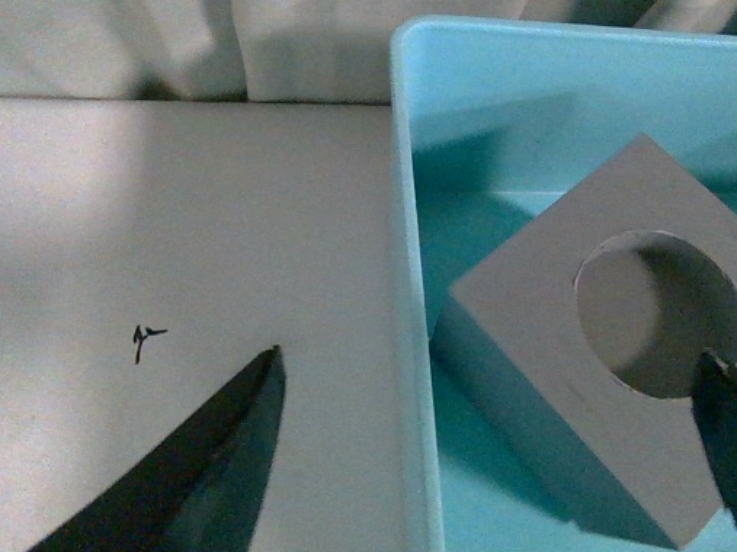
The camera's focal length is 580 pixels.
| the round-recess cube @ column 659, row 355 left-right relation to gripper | Right. |
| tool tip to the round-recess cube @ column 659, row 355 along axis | 5.3 cm. |
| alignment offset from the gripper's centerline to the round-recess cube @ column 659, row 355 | 6.1 cm to the right, 4.7 cm down. |
